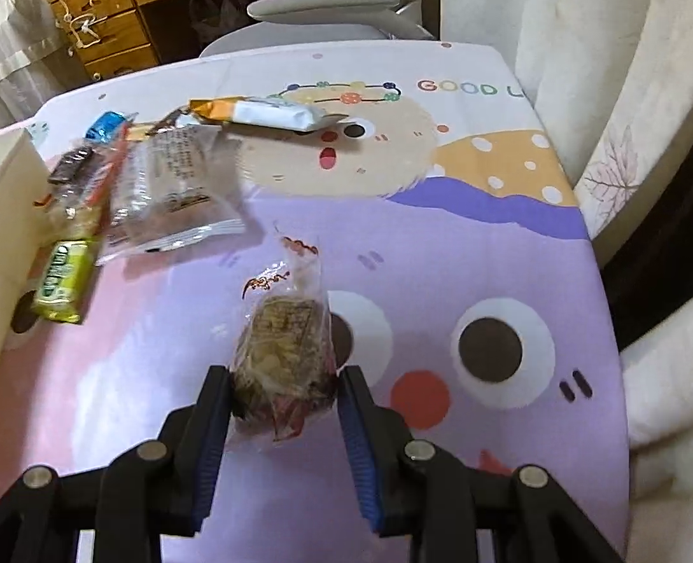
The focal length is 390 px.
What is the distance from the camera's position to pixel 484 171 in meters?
0.280

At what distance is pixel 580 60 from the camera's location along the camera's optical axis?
0.221 m

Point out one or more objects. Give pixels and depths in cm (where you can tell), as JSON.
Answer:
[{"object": "cartoon cloth", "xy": [410, 194], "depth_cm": 27.0}, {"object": "white sofa cover", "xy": [601, 28]}]

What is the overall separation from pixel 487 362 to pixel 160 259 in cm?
22.6

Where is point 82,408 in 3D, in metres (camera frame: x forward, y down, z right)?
(0.199, 0.085, -0.166)

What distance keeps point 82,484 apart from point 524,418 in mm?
204

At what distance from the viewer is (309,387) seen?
4.38 inches

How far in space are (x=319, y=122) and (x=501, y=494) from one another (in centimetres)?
26.7

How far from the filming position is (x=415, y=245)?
0.248 m

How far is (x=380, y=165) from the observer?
0.939ft

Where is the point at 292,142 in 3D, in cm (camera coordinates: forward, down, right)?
(30.6, -11.5, -4.2)

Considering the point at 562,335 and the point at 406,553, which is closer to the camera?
the point at 406,553

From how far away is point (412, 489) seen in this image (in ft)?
0.241

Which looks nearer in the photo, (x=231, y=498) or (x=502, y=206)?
(x=231, y=498)

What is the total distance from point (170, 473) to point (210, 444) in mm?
14

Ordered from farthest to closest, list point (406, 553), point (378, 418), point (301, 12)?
point (301, 12) → point (406, 553) → point (378, 418)

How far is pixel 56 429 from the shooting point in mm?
191

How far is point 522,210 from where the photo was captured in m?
0.259
